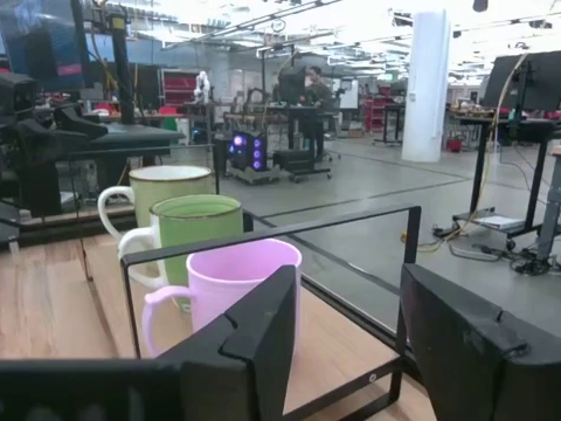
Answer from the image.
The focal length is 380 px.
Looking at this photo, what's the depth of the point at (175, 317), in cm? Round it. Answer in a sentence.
The picture puts the point at (175, 317) at a depth of 38cm.
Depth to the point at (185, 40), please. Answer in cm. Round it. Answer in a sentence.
The camera's distance to the point at (185, 40) comes out to 474cm.
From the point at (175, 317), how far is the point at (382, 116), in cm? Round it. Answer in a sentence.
The point at (175, 317) and the point at (382, 116) are 582cm apart.
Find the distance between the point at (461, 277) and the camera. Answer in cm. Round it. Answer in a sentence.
The camera's distance to the point at (461, 277) comes out to 235cm.
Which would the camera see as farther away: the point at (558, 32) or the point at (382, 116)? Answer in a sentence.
Checking the point at (558, 32) against the point at (382, 116), the farther from the camera turns out to be the point at (382, 116).
